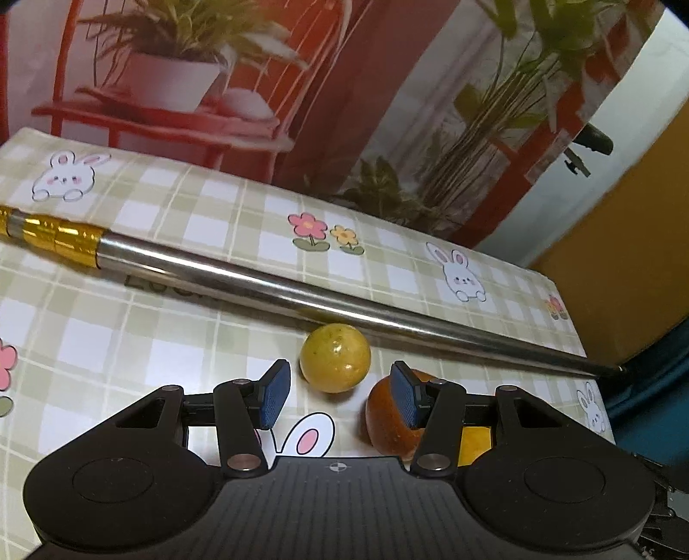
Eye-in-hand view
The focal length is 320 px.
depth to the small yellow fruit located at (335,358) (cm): 18.9
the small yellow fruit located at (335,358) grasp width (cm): 4.6
